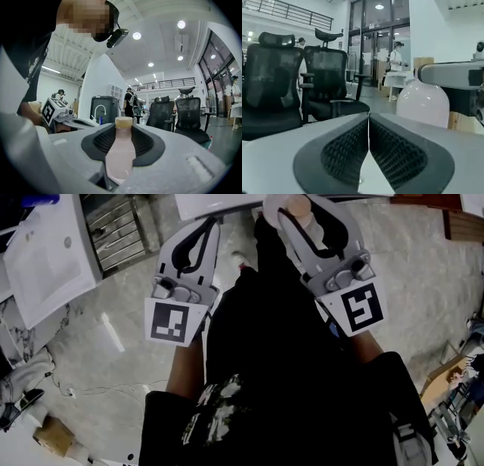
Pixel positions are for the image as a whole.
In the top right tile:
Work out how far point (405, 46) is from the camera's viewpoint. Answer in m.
roughly 4.364 m

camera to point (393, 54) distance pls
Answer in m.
roughly 3.269 m

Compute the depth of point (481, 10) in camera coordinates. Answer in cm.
roughly 226.5 cm

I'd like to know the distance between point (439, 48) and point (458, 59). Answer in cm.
roughly 63.4 cm

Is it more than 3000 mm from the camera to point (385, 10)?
yes

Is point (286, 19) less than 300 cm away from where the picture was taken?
no

